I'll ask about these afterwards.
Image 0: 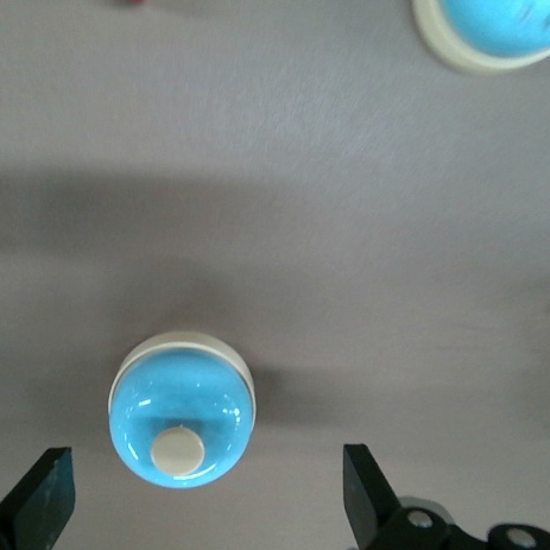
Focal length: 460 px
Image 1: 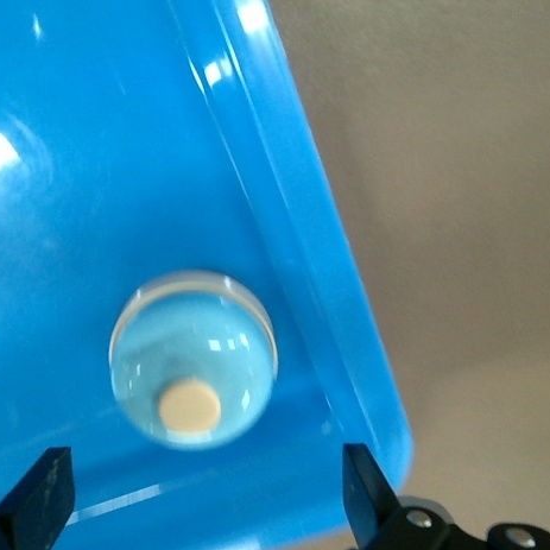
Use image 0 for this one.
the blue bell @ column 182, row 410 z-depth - 0.172 metres
